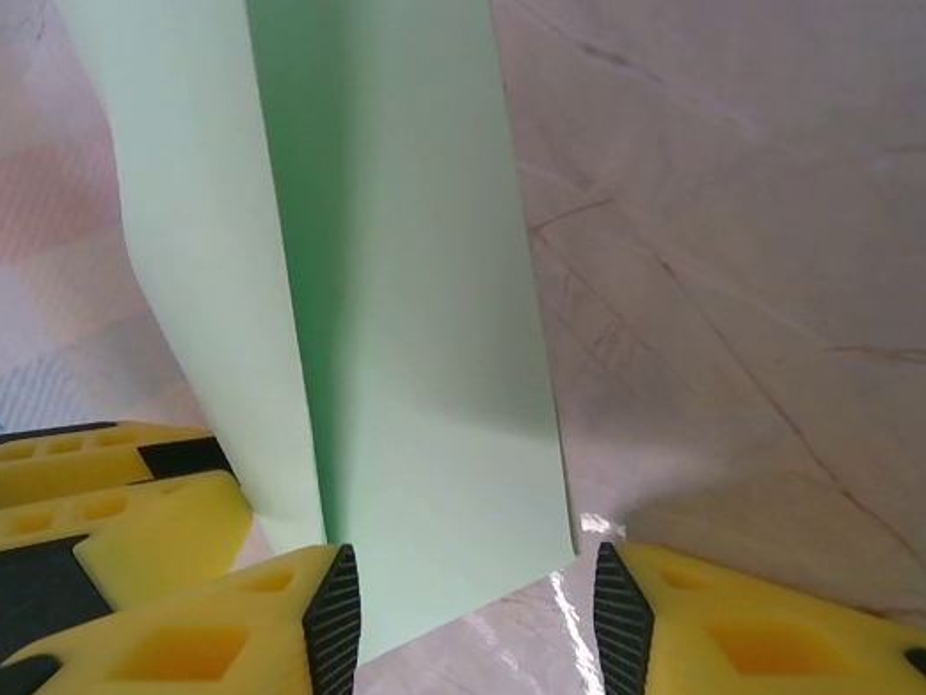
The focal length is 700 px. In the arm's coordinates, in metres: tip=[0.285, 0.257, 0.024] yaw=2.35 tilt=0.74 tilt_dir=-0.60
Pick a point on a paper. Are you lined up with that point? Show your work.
Paper: at (384, 121)
Spot straight below the gripper: (539, 516)
Error right in the image ≈ -0.025 m
Error up in the image ≈ 0.053 m
Image right, in the arm's axes = (cos(yaw), sin(yaw)) = (cos(2.35), sin(2.35)) = (-0.703, 0.711)
Image up, in the arm's axes = (-sin(yaw), cos(yaw)) = (-0.711, -0.703)
Move = error right × image right + error up × image up = -0.025 × (-0.703, 0.711) + 0.053 × (-0.711, -0.703) = (-0.020, -0.055) m
Goal = tip + move = (0.285, 0.257) + (-0.020, -0.055) = (0.265, 0.202) m
Distance to move = √((-0.020)² + (-0.055)²) = 0.059 m
Lined up (within 0.02 m)? 0.059 ≥ 0.02, so no
